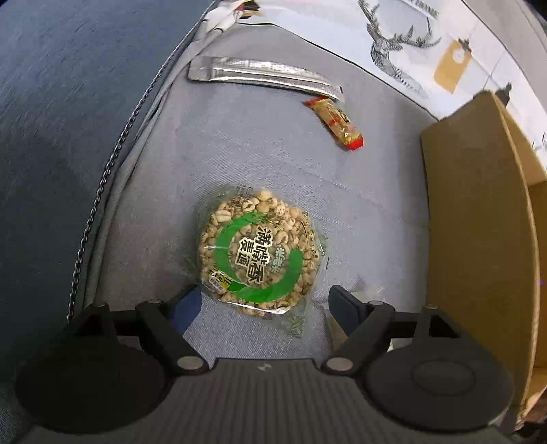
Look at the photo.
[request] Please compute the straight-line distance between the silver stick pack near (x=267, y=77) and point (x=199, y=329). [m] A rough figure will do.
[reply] Roughly 0.23m.
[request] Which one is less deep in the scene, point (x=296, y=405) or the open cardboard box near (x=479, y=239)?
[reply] That would be point (x=296, y=405).
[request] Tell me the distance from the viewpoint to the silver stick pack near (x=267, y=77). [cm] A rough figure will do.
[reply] Around 22cm.
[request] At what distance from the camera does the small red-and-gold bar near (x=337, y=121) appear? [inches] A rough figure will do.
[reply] Close to 9in.
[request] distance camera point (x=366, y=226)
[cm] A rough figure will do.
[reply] It's roughly 22cm from the lens.
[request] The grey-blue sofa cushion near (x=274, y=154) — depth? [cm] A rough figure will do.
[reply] That's 21cm.
